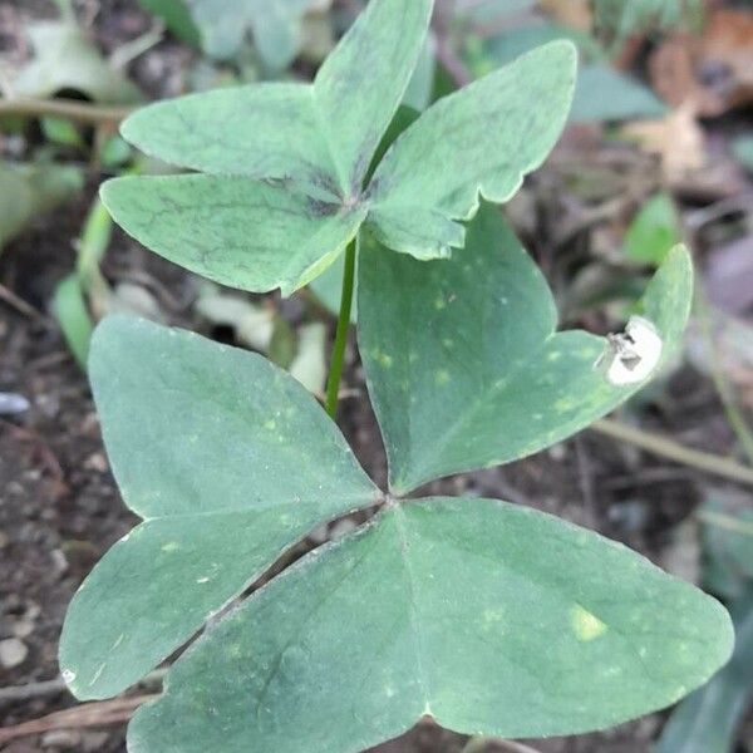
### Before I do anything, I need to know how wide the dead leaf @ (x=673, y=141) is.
14 mm

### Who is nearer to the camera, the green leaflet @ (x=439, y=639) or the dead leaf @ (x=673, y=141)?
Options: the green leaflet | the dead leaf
the green leaflet

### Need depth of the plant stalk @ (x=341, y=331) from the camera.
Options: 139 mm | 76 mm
139 mm

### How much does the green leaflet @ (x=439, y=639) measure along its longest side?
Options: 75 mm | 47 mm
47 mm

